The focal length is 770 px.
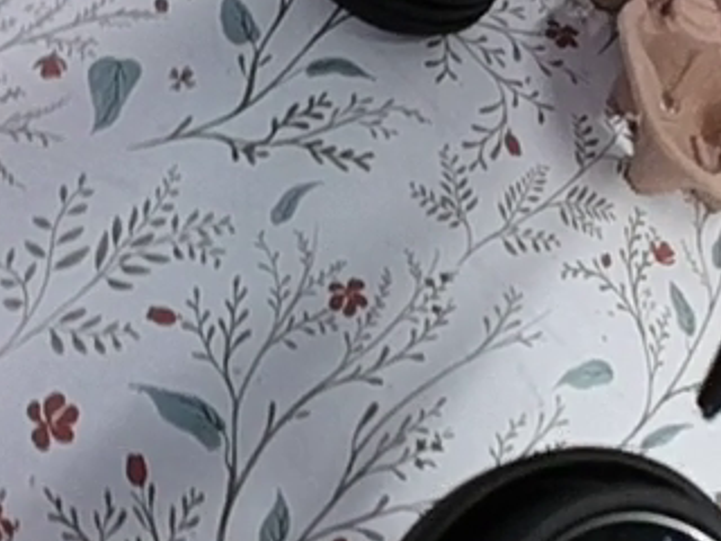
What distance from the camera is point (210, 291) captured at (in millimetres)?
245

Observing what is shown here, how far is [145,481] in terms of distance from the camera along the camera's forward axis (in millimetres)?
215

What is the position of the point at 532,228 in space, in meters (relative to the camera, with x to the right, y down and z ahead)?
(0.067, -0.016, 0.294)

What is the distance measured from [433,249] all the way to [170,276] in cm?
9.5

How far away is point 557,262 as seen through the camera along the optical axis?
290 millimetres

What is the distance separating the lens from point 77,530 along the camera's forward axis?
8.01 inches

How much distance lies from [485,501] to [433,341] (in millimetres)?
133

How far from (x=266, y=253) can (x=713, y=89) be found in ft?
0.767

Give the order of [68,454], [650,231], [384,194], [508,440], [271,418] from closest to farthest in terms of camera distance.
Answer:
[68,454] < [271,418] < [508,440] < [384,194] < [650,231]

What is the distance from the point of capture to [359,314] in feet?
0.845

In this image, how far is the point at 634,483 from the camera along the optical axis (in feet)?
0.428

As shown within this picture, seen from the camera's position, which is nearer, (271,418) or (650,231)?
(271,418)

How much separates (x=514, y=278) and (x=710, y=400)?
5.76 inches

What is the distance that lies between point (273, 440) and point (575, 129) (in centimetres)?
18.9

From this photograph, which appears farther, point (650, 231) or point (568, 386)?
point (650, 231)

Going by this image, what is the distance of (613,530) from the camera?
0.124 m

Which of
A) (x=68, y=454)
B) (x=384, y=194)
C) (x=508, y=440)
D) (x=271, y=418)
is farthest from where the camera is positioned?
(x=384, y=194)

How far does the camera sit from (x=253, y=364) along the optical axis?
0.787 feet

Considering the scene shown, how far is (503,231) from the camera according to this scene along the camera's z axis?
0.948 ft

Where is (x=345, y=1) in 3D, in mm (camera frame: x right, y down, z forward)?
(-6, -109, 300)

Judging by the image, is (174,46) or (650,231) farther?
(650,231)

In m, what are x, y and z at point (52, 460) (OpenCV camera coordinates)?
(-0.091, 0.056, 0.209)

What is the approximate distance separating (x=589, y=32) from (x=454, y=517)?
0.961 feet
